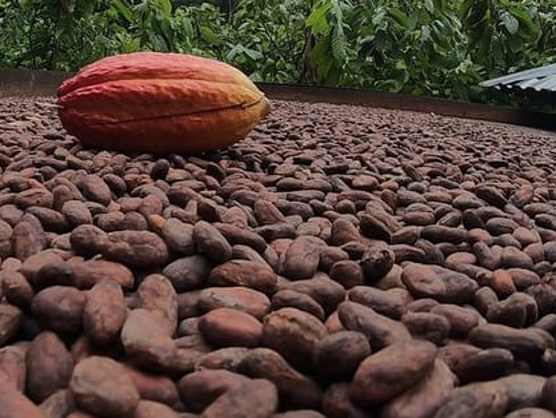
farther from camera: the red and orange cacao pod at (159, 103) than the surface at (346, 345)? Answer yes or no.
Yes.
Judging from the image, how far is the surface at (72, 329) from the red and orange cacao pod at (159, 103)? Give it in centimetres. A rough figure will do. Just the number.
30
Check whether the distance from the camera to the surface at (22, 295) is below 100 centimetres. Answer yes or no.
Yes.
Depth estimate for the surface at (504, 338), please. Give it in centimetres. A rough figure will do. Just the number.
58
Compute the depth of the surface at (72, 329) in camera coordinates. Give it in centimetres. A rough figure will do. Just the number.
58
